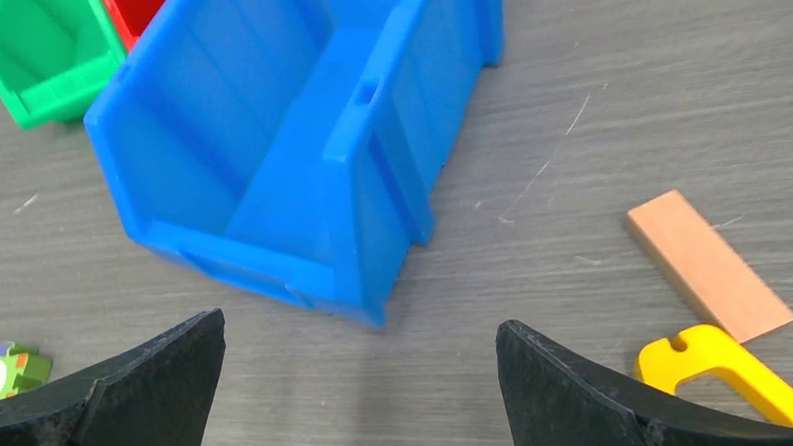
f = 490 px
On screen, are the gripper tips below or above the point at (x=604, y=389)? above
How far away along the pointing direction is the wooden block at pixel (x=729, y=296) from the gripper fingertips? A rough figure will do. around 4 cm
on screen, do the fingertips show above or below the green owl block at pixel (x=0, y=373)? above
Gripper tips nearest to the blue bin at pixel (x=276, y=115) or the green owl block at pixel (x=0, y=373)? the blue bin
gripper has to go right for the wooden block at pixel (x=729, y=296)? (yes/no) yes
